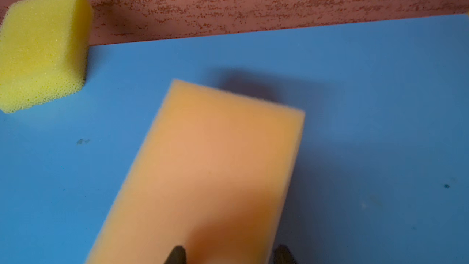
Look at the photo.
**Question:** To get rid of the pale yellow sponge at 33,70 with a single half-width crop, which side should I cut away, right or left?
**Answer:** left

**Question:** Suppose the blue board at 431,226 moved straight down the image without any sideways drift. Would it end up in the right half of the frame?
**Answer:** yes

